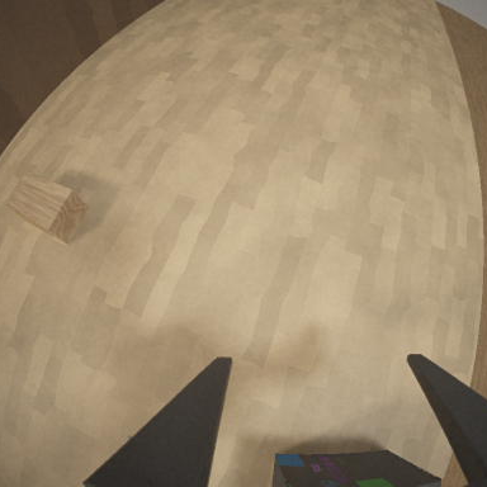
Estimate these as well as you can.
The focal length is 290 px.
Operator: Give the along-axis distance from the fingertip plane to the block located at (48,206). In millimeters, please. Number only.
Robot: 76
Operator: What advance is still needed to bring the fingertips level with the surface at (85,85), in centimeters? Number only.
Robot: 21
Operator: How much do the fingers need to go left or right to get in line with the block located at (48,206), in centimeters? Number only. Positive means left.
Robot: 19
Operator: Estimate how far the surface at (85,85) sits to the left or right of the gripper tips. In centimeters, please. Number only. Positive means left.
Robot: 26
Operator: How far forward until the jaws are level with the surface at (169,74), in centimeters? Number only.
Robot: 22
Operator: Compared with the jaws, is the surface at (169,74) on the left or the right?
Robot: left
